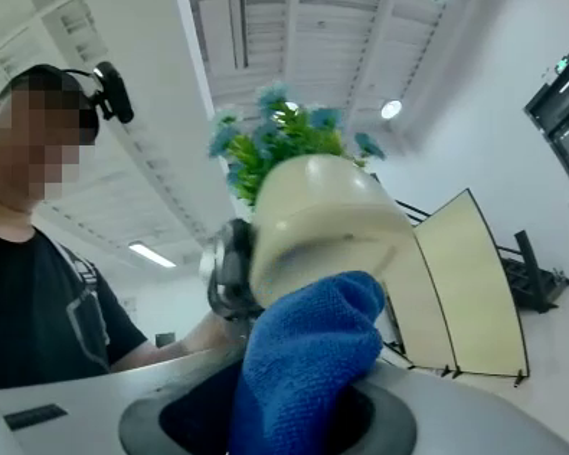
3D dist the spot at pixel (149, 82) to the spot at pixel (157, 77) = 0.06 metres
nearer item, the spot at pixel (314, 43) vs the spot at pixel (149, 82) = The spot at pixel (149, 82)
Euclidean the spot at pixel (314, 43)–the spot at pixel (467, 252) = 4.79 metres
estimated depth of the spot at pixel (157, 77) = 0.97 metres
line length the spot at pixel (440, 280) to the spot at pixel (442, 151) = 4.34 metres
